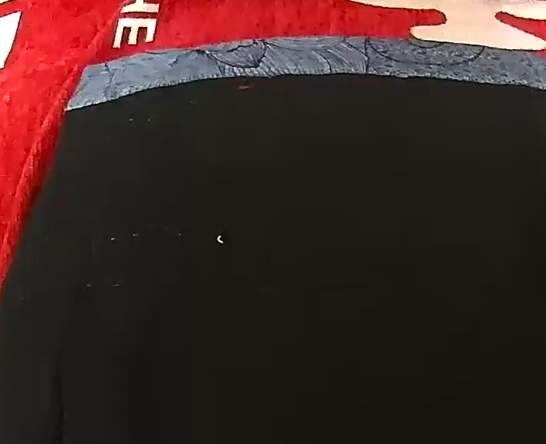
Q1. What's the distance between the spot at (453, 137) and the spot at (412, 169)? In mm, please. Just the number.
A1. 33

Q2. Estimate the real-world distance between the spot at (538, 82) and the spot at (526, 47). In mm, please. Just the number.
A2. 49

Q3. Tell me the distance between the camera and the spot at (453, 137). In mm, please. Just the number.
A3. 237

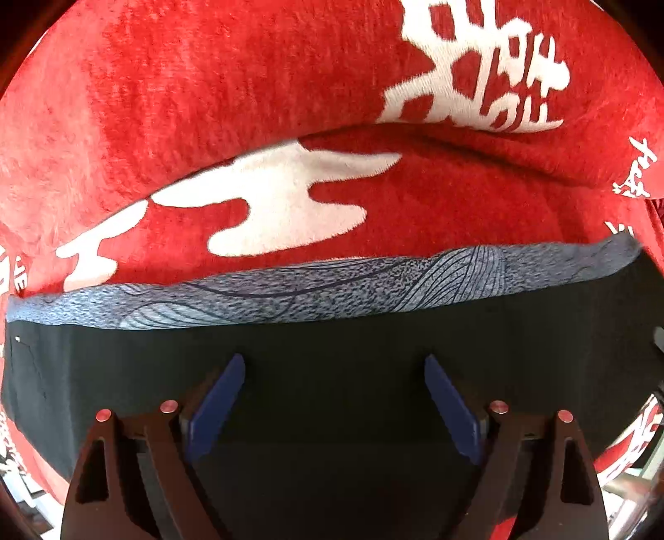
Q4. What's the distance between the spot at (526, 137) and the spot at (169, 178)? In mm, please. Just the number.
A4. 236

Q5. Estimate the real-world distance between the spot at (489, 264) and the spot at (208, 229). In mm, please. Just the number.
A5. 157

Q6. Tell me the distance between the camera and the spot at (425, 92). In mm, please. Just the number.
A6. 92

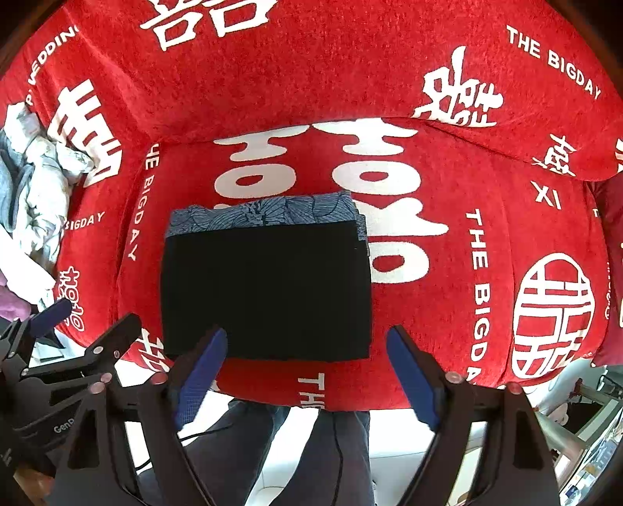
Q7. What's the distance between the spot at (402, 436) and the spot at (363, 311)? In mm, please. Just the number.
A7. 869

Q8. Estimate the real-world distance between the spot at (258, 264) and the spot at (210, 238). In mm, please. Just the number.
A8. 69

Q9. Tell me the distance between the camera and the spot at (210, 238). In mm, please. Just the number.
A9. 271

